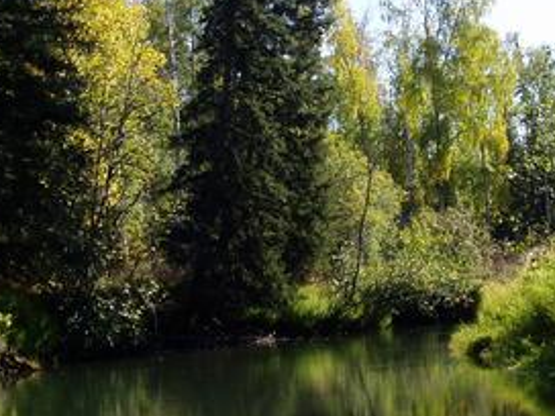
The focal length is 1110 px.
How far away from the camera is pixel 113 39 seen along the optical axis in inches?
1148

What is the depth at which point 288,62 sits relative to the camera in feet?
102

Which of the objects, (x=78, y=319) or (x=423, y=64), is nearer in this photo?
(x=78, y=319)

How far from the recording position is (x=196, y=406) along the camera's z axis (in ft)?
49.4

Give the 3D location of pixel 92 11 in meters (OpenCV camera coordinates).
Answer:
(-4.81, -5.16, 29.28)

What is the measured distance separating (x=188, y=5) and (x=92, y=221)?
1887 cm

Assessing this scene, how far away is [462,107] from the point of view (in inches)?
1732

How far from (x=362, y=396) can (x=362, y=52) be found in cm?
3168

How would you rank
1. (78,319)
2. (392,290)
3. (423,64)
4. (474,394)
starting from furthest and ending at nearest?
(423,64) > (392,290) > (78,319) > (474,394)

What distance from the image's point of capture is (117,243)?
2888cm

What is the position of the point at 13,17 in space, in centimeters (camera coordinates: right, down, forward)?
(-629, -457, 2689)

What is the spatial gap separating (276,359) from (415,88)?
907 inches

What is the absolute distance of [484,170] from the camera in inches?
1774

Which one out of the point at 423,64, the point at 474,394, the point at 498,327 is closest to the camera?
the point at 474,394

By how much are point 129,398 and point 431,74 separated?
29.3 meters

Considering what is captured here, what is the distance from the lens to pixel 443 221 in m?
34.1

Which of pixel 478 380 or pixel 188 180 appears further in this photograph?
pixel 188 180

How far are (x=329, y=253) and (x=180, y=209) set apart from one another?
489 centimetres

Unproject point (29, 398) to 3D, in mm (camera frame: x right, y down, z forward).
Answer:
(-3893, 3004, 17956)

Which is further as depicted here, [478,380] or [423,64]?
[423,64]

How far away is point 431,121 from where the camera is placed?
4493 centimetres

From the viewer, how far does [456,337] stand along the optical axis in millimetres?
20135

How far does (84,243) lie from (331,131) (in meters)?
17.4
